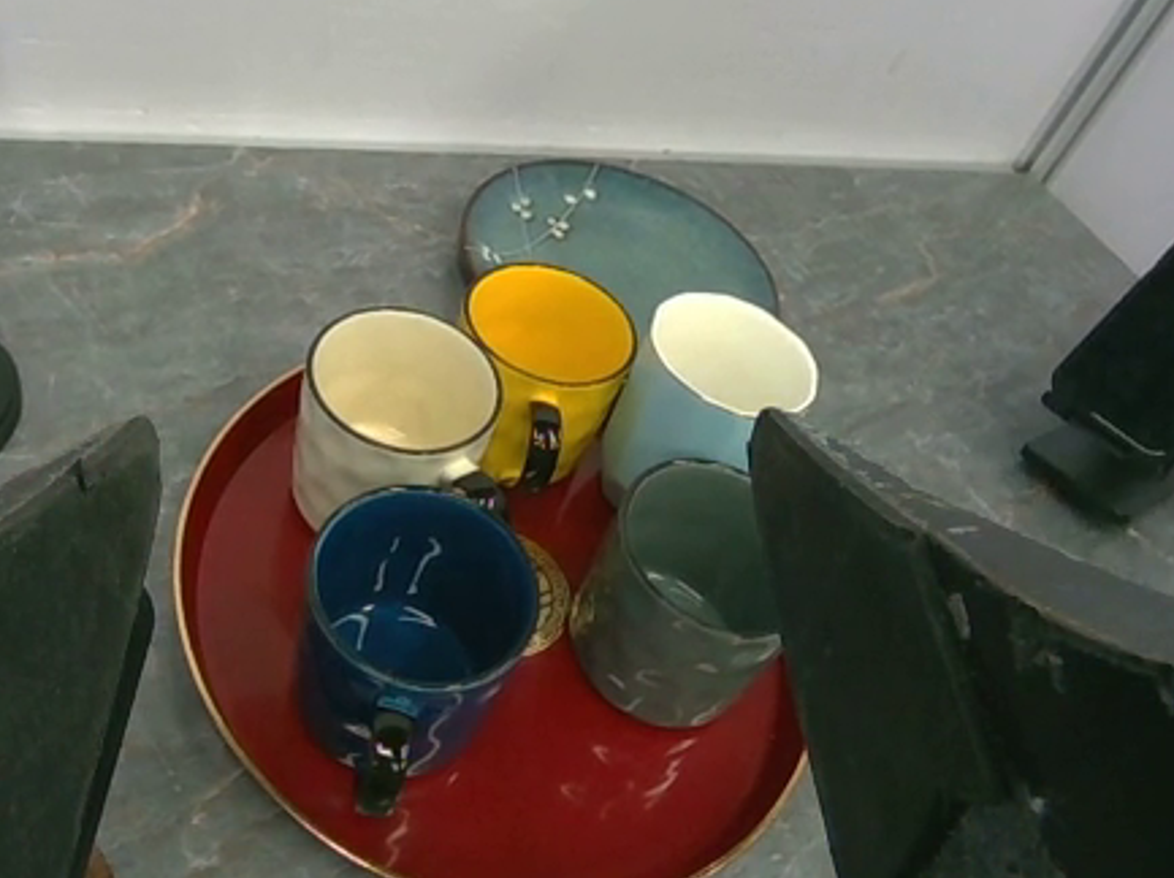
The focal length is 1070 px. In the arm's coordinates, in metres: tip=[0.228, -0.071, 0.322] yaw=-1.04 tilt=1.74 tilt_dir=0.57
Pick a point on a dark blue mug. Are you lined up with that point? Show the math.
Dark blue mug: at (418, 602)
Spot straight below the gripper: below the image
Offset right in the image: about 0.045 m
Offset up in the image: about 0.166 m
Image right, in the arm's axes = (cos(yaw), sin(yaw)) = (cos(-1.04), sin(-1.04)) = (0.506, -0.862)
Image up, in the arm's axes = (-sin(yaw), cos(yaw)) = (0.862, 0.506)
Move = offset right * image right + offset up * image up = 0.045 * (0.506, -0.862) + 0.166 * (0.862, 0.506) = (0.166, 0.045) m
Target = tip + move = (0.228, -0.071) + (0.166, 0.045) = (0.394, -0.026) m
Length of the move = sqrt(0.166^2 + 0.045^2) = 0.172 m
Lined up (within 0.02 m)? 0.172 >= 0.02, so no
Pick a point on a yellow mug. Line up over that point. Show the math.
Yellow mug: at (554, 345)
Spot straight below the gripper: below the image
Offset right in the image: about 0.104 m
Offset up in the image: about 0.306 m
Image right, in the arm's axes = (cos(yaw), sin(yaw)) = (cos(-1.04), sin(-1.04)) = (0.506, -0.862)
Image up, in the arm's axes = (-sin(yaw), cos(yaw)) = (0.862, 0.506)
Move = offset right * image right + offset up * image up = 0.104 * (0.506, -0.862) + 0.306 * (0.862, 0.506) = (0.316, 0.065) m
Target = tip + move = (0.228, -0.071) + (0.316, 0.065) = (0.544, -0.006) m
Length of the move = sqrt(0.316^2 + 0.065^2) = 0.323 m
Lined up before the move (within 0.02 m)? 0.323 >= 0.02, so no
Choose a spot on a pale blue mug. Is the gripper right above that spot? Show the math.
Pale blue mug: at (717, 372)
Spot straight below the gripper: below the image
Offset right in the image: about 0.168 m
Offset up in the image: about 0.257 m
Image right, in the arm's axes = (cos(yaw), sin(yaw)) = (cos(-1.04), sin(-1.04)) = (0.506, -0.862)
Image up, in the arm's axes = (-sin(yaw), cos(yaw)) = (0.862, 0.506)
Move = offset right * image right + offset up * image up = 0.168 * (0.506, -0.862) + 0.257 * (0.862, 0.506) = (0.307, -0.015) m
Target = tip + move = (0.228, -0.071) + (0.307, -0.015) = (0.535, -0.086) m
Length of the move = sqrt(0.307^2 + (-0.015)^2) = 0.307 m
Lined up (within 0.02 m)? 0.307 >= 0.02, so no
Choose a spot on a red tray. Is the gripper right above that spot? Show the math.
Red tray: at (505, 819)
Spot straight below the gripper: below the image
Offset right in the image: about 0.088 m
Offset up in the image: about 0.089 m
Image right, in the arm's axes = (cos(yaw), sin(yaw)) = (cos(-1.04), sin(-1.04)) = (0.506, -0.862)
Image up, in the arm's axes = (-sin(yaw), cos(yaw)) = (0.862, 0.506)
Move = offset right * image right + offset up * image up = 0.088 * (0.506, -0.862) + 0.089 * (0.862, 0.506) = (0.121, -0.031) m
Target = tip + move = (0.228, -0.071) + (0.121, -0.031) = (0.349, -0.102) m
Length of the move = sqrt(0.121^2 + (-0.031)^2) = 0.125 m
Lined up (within 0.02 m)? 0.125 >= 0.02, so no
